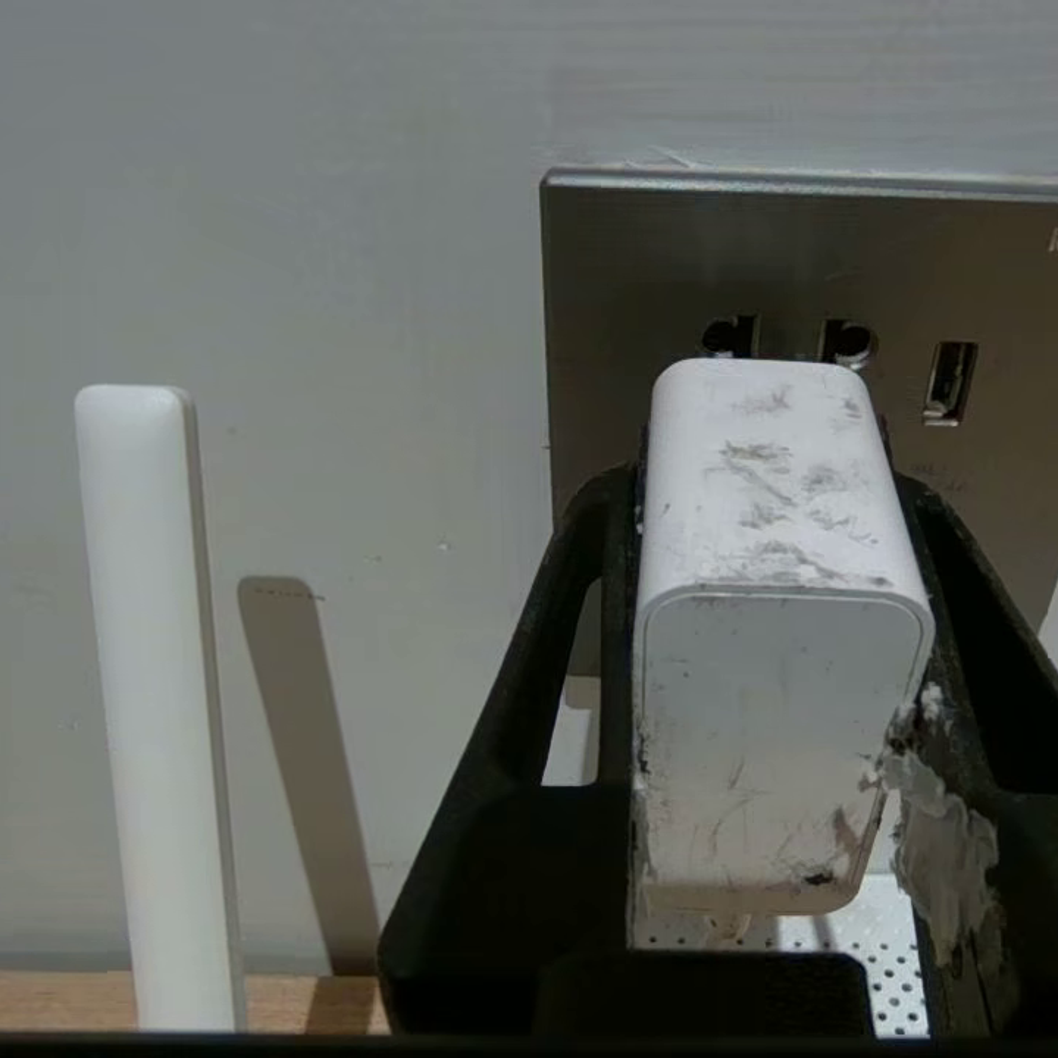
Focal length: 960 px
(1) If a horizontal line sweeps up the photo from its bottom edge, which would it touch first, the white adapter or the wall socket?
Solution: the white adapter
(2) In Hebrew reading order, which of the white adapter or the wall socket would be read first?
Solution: the wall socket
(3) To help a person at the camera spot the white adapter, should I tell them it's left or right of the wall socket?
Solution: left
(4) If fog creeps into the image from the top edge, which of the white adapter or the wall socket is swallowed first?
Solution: the wall socket
